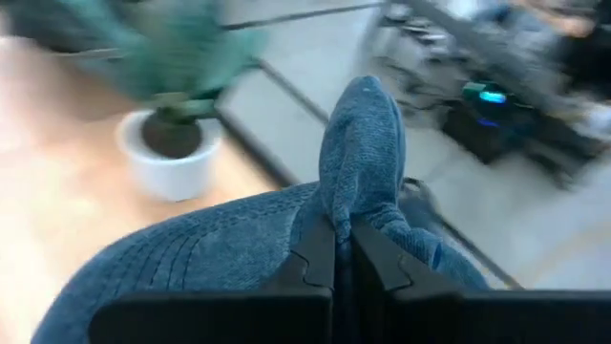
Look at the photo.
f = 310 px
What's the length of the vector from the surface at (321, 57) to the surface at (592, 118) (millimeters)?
Close to 2049 millimeters.

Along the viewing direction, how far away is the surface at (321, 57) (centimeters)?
Looks like 238.9 centimeters.

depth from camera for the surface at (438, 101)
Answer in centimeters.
The camera is 245.4 centimeters from the surface at (438, 101).

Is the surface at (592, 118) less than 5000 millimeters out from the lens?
yes

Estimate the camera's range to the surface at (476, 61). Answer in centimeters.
It's about 239.5 centimeters away.

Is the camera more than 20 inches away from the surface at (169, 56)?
no

